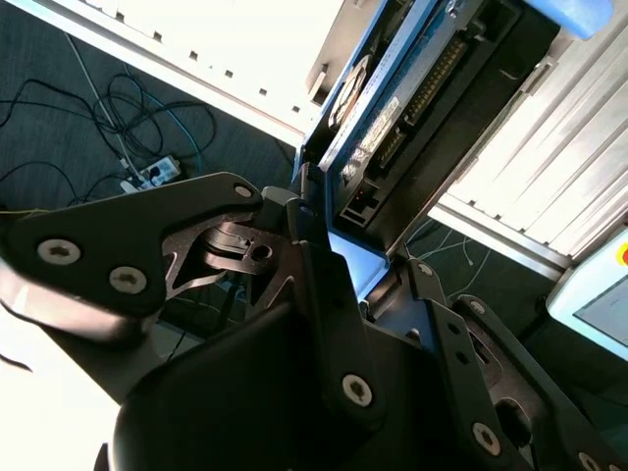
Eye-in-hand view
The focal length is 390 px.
> farther from camera: point <138, 351> or the disk near <392, 129>? Tell me briefly.
The disk near <392, 129>, I'd say.
> What's the distance from my viewpoint to point <134, 267>? In centimeters, please. Tell me briefly.
Looks like 7.1 cm.
> Which of point <26, 51> and point <567, 454> is at the front, depth-wise? Tell me briefly.
I'd say point <567, 454>.
> farther from camera: point <92, 81> than point <596, 436>? Return a boolean.
true
